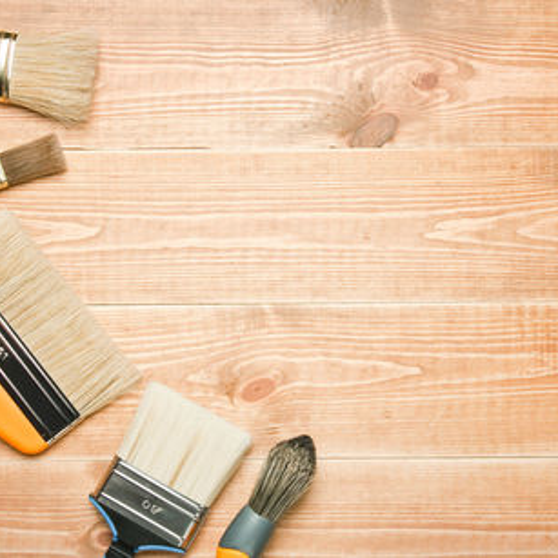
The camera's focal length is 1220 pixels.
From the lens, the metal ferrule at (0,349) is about 33.4 inches away.
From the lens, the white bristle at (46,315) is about 33.7 inches away.
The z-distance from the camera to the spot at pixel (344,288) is 34.6 inches.
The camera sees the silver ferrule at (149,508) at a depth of 33.0 inches.
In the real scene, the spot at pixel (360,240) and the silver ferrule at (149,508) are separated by 9.5 inches, point to point.
